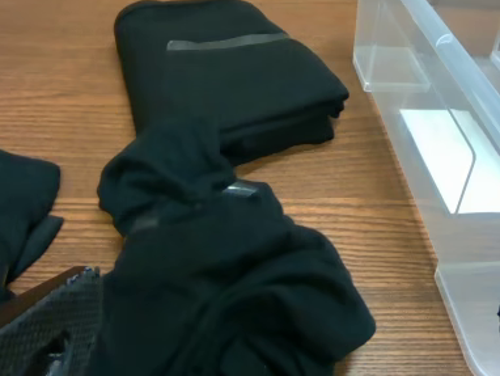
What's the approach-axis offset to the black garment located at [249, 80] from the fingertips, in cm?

25.1 cm

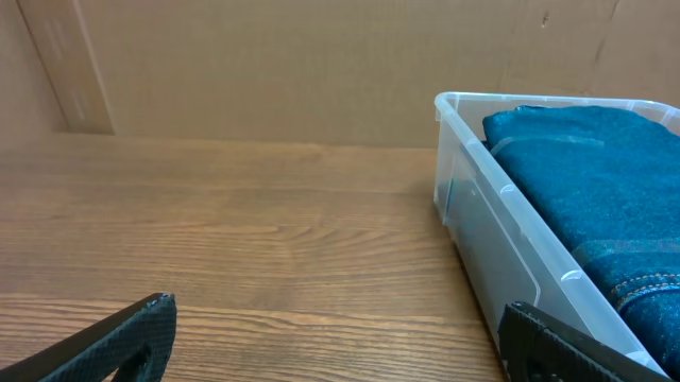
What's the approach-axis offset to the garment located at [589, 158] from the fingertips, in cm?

20.0 cm

